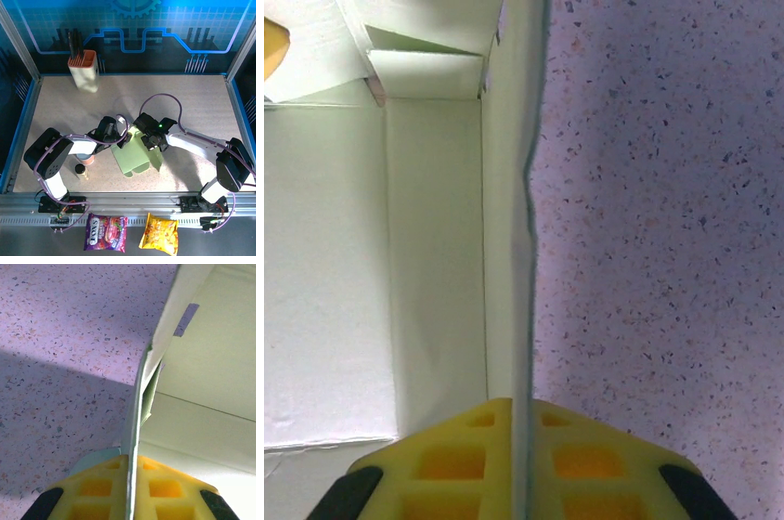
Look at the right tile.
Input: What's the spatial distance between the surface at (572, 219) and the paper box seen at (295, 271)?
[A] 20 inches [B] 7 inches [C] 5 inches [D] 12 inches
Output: [C]
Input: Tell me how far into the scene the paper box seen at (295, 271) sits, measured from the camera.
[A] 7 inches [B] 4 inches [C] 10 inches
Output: [A]
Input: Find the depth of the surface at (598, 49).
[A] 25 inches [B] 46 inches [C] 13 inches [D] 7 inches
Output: [D]
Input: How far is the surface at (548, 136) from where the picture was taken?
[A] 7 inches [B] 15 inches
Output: [A]
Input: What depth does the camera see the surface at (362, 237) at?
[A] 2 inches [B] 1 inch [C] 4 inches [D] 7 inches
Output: [D]
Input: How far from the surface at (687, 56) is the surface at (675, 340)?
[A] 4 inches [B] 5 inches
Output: [B]
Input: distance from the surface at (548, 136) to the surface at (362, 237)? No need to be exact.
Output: 3 inches
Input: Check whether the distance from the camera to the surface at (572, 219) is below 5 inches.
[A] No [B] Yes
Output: [A]
